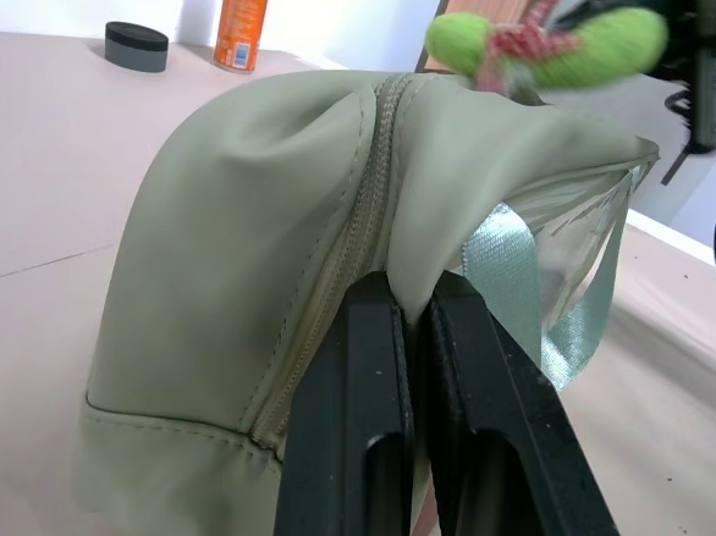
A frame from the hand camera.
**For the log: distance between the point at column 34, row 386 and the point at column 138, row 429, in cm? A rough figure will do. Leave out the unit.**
10

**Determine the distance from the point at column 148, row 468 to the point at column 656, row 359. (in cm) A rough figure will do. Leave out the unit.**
37

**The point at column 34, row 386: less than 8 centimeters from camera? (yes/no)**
No

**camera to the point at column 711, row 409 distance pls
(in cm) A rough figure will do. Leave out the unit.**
33

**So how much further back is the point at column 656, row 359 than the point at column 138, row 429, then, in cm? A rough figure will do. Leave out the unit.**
25

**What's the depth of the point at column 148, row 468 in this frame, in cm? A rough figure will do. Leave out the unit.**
11

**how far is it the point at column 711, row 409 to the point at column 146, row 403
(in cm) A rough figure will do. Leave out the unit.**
37

